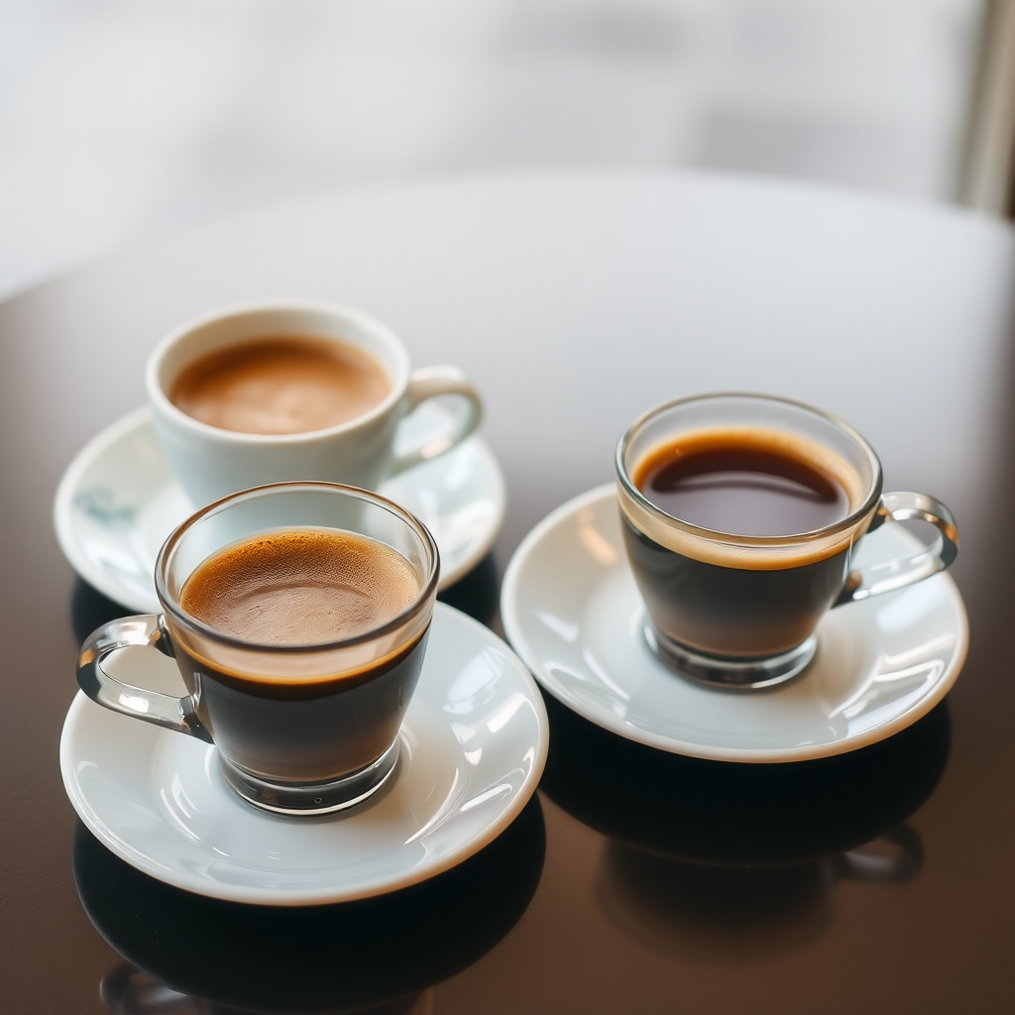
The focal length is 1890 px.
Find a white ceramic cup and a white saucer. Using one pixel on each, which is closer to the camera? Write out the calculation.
White ceramic cup: at (303, 451), depth ≈ 51.2 cm
White saucer: at (320, 854), depth ≈ 42.3 cm
Comparison: 42.3 < 51.2
Closer to the camera: white saucer
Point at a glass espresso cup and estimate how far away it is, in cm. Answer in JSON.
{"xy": [284, 686], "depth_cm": 41.5}
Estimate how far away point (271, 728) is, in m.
0.423
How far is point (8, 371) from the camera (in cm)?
60.8
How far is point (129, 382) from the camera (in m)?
0.614
